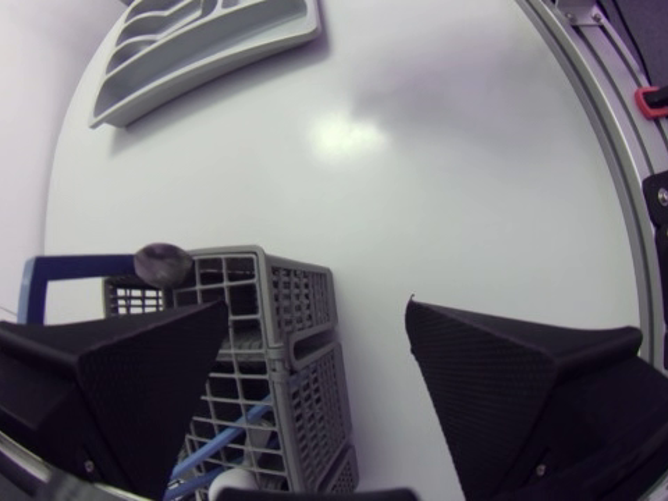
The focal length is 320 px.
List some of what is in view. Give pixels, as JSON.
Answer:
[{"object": "basket", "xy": [280, 327]}]

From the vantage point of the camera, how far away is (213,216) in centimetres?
30.7

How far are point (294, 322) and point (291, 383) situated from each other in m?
0.037

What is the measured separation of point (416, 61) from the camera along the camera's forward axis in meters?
0.258

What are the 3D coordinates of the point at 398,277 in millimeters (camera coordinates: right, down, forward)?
(52, 22, 248)

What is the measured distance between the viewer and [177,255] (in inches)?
5.97

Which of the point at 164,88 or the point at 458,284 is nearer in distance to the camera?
the point at 458,284

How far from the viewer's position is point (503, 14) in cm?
23.2

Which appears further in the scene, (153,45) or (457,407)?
(153,45)

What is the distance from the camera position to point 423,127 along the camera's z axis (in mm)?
252

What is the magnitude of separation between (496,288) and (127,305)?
290mm

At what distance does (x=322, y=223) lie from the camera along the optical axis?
27.1 cm

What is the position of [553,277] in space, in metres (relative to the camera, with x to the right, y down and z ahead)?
(0.176, 0.025, 0.209)

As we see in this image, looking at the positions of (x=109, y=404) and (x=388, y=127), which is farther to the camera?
(x=388, y=127)

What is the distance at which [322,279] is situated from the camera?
0.797 ft

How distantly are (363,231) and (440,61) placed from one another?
0.595 feet

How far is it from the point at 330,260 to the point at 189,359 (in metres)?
0.196

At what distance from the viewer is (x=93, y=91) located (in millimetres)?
447
